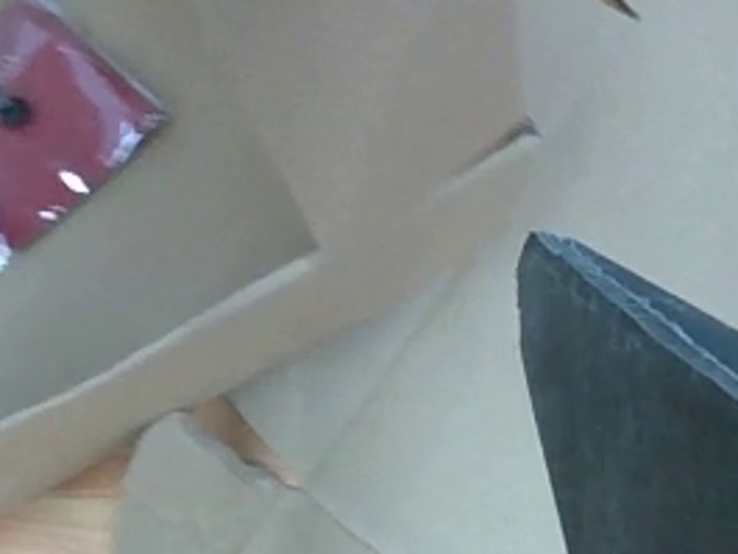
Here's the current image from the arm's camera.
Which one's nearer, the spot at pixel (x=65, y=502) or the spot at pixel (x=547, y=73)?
the spot at pixel (x=65, y=502)

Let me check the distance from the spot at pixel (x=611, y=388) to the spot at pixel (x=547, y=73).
27.0 centimeters

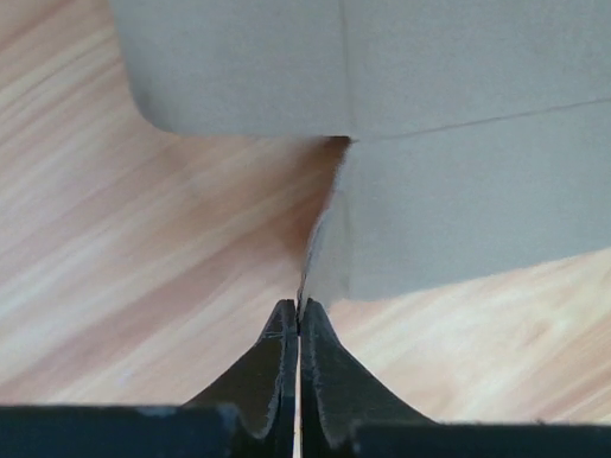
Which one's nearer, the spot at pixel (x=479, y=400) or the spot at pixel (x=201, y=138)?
the spot at pixel (x=201, y=138)

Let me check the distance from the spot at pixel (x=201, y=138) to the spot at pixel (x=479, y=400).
15.8 centimeters

